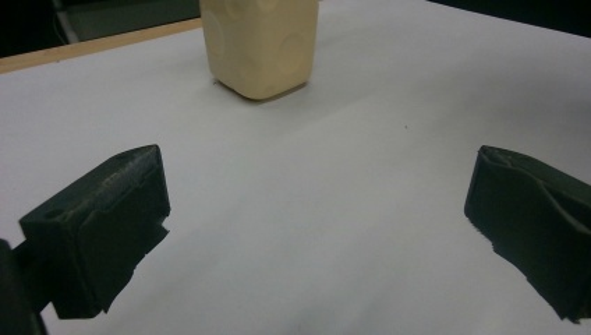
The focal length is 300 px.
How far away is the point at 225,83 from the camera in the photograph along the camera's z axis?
285 mm

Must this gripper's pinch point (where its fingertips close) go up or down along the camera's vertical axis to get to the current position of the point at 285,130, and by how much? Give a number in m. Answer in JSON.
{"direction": "up", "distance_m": 0.026}

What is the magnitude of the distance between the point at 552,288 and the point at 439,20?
54.7 centimetres

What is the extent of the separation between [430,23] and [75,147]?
0.510 meters

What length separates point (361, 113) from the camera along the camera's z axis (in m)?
0.277

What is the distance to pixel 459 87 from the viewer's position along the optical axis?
32.9cm

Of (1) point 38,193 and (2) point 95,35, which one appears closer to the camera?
(1) point 38,193

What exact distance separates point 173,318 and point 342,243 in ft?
0.307

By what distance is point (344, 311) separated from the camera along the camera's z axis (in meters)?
0.145

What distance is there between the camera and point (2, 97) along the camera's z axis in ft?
0.869

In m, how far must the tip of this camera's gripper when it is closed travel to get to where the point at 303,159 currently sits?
0.118

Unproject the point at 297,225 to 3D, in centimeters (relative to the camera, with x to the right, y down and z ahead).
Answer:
(0.1, 3.4, 18.1)

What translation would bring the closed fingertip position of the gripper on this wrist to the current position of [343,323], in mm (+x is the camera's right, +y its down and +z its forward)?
(18, 77, 33)

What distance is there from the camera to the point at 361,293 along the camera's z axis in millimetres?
152

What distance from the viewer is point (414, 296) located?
0.152 m

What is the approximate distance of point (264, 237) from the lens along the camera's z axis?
0.173 m

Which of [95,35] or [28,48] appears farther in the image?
[95,35]

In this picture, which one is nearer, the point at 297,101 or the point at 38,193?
the point at 38,193

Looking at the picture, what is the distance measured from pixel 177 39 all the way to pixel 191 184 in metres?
0.267

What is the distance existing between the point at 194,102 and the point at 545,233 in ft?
0.878

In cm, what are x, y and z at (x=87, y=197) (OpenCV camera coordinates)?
(-4.3, 0.6, 6.1)

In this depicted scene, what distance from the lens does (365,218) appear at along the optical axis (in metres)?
0.188

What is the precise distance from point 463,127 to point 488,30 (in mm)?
307

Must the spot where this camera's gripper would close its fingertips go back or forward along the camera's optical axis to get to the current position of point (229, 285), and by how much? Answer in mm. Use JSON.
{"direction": "forward", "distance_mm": 43}

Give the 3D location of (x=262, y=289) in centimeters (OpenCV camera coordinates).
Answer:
(-1.6, 6.1, 15.0)

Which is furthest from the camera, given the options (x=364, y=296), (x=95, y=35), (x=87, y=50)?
(x=95, y=35)

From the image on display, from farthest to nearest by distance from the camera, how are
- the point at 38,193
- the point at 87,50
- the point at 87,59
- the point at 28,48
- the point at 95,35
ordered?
the point at 95,35 → the point at 28,48 → the point at 87,50 → the point at 87,59 → the point at 38,193
